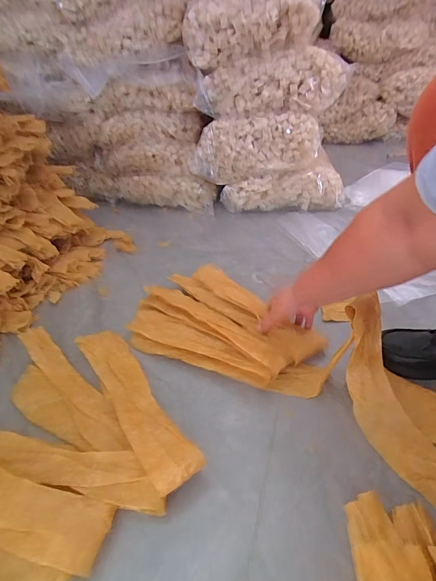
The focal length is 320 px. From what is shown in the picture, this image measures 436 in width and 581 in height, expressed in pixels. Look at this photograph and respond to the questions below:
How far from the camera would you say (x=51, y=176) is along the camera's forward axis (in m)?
0.902

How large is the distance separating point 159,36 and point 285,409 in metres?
1.047

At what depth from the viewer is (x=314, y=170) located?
95.4 cm

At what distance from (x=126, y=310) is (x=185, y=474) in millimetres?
408

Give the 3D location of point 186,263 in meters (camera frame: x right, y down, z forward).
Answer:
(-0.086, -0.075, 0.884)

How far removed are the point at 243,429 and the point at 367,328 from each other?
0.820 feet

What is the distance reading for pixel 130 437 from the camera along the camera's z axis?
483mm

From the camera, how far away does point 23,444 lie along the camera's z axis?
19.58 inches

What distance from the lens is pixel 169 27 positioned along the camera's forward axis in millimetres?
893

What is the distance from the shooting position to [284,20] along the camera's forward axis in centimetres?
82.8

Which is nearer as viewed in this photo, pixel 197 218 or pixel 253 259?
pixel 253 259

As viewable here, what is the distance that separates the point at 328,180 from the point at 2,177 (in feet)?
2.832

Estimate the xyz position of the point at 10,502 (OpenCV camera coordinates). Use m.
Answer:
(-0.268, 0.273, 0.414)

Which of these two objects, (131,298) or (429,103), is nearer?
(429,103)

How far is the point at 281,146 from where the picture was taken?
90.7 centimetres

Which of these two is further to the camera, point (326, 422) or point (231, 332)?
point (231, 332)

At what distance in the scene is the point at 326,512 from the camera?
0.421m

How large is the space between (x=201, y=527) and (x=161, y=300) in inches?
16.52

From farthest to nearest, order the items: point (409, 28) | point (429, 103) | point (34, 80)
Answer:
point (409, 28) → point (34, 80) → point (429, 103)

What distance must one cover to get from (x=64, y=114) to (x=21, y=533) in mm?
1176

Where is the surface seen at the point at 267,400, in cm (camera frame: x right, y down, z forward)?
(8.5, 19.0, 55.5)

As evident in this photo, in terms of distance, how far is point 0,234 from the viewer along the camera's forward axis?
750mm

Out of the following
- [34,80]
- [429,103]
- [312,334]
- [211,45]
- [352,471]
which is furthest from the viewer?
[34,80]
